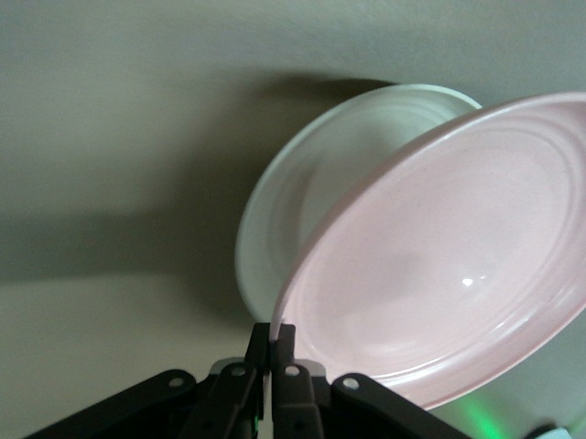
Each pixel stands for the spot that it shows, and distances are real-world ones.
Question: Measure the point at <171, 19> to the point at <457, 347>, straight line. Reply in plain English.
Answer: Straight-line distance, the point at <171, 19> to the point at <457, 347>: 23 cm.

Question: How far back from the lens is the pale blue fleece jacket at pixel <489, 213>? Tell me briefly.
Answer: This photo doesn't show any pale blue fleece jacket.

Question: Depth check: which is nearer the camera, the point at <240, 359> or the pink plate at pixel <449, 264>? Use a full sentence.
Answer: Depth-wise, of the point at <240, 359> and the pink plate at pixel <449, 264>, the nearer is the point at <240, 359>.

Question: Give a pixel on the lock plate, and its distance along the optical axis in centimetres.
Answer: I'd need a view that shows the lock plate, and this one doesn't.

